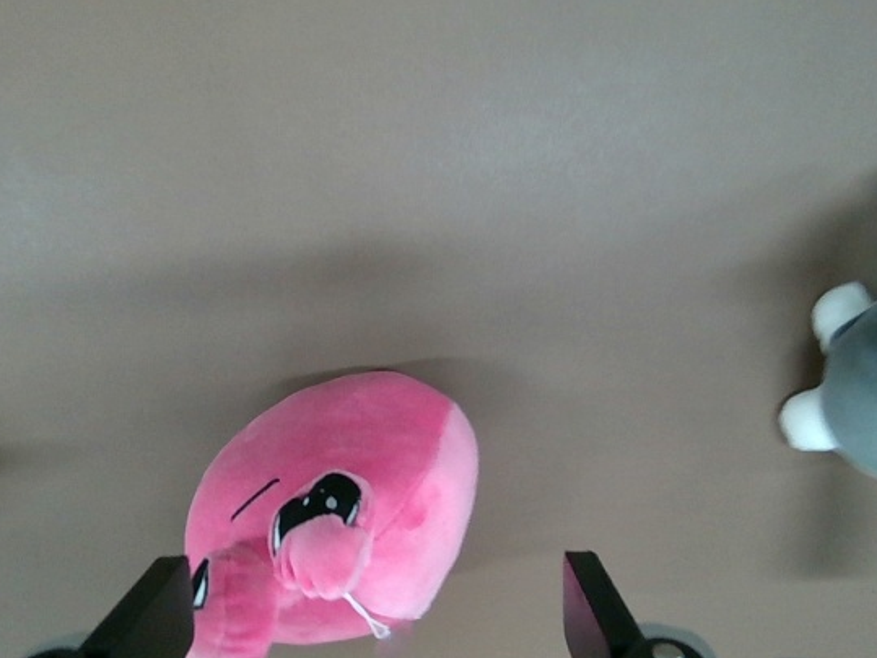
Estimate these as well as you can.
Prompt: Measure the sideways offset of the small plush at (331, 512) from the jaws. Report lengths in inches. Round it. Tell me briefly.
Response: 1 inch to the left.

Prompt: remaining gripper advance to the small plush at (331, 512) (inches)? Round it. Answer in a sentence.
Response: It's 4 inches.

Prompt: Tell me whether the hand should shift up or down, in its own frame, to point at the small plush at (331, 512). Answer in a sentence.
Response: Shift down.

